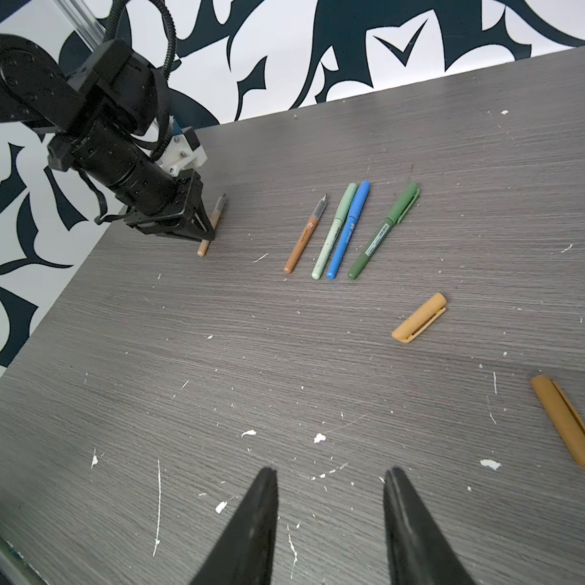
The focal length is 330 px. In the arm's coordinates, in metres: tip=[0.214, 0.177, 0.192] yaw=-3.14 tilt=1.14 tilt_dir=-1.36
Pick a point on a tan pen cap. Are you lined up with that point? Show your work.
Tan pen cap: at (572, 429)
Going straight down, the gripper lands at: (433, 522)
Gap right in the picture ≈ 0.102 m
Gap up in the picture ≈ 0.046 m
Picture right, in the arm's axes = (cos(yaw), sin(yaw)) = (cos(-3.14), sin(-3.14)) = (-1.000, -0.002)
Picture up, in the arm's axes = (-sin(yaw), cos(yaw)) = (0.002, -1.000)
Move = gap right × picture right + gap up × picture up = 0.102 × (-1.000, -0.002) + 0.046 × (0.002, -1.000) = (-0.102, -0.046) m
New position = tip + move = (0.214, 0.177) + (-0.102, -0.046) = (0.112, 0.131) m
Length of the move = √((-0.102)² + (-0.046)²) = 0.112 m
Lined up (within 0.02 m)? 0.112 ≥ 0.02, so no
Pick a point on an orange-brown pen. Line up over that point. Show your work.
Orange-brown pen: at (321, 204)
Going straight down, the gripper lands at: (433, 522)
Gap right in the picture ≈ -0.082 m
Gap up in the picture ≈ 0.341 m
Picture right, in the arm's axes = (cos(yaw), sin(yaw)) = (cos(-3.14), sin(-3.14)) = (-1.000, -0.002)
Picture up, in the arm's axes = (-sin(yaw), cos(yaw)) = (0.002, -1.000)
Move = gap right × picture right + gap up × picture up = -0.082 × (-1.000, -0.002) + 0.341 × (0.002, -1.000) = (0.083, -0.341) m
New position = tip + move = (0.214, 0.177) + (0.083, -0.341) = (0.297, -0.164) m
Length of the move = √(0.083² + (-0.341)²) = 0.351 m
Lined up before the move (within 0.02 m)? 0.351 ≥ 0.02, so no
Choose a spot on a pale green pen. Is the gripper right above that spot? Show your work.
Pale green pen: at (351, 189)
Going straight down, the gripper lands at: (433, 522)
Gap right in the picture ≈ -0.039 m
Gap up in the picture ≈ 0.345 m
Picture right, in the arm's axes = (cos(yaw), sin(yaw)) = (cos(-3.14), sin(-3.14)) = (-1.000, -0.002)
Picture up, in the arm's axes = (-sin(yaw), cos(yaw)) = (0.002, -1.000)
Move = gap right × picture right + gap up × picture up = -0.039 × (-1.000, -0.002) + 0.345 × (0.002, -1.000) = (0.040, -0.345) m
New position = tip + move = (0.214, 0.177) + (0.040, -0.345) = (0.254, -0.168) m
Length of the move = √(0.040² + (-0.345)²) = 0.347 m
Lined up (within 0.02 m)? 0.347 ≥ 0.02, so no
